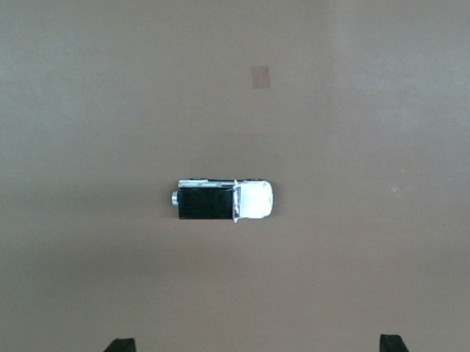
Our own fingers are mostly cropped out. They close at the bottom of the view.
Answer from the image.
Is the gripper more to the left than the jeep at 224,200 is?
no

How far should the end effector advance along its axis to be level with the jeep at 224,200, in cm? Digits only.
37.3

